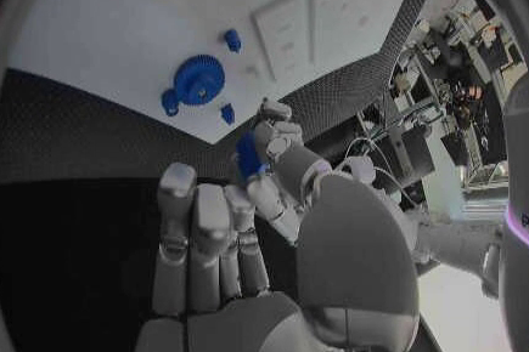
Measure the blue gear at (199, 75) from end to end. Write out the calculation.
True size ~ 4.8 cm
Edges: (199, 55), (199, 104)
Apparent size = 104 - 55 = 49 px
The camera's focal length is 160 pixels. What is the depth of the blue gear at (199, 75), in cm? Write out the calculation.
Distance from the camera = focal length * true size / apparent size = 160 * 4.8 / 49 = 15.7 cm
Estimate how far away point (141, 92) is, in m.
0.134
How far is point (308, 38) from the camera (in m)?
0.170
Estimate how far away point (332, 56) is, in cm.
22.4
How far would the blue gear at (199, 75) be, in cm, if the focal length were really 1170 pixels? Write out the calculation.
Distance from the camera = focal length * true size / apparent size = 1170 * 4.8 / 49 = 114.6 cm
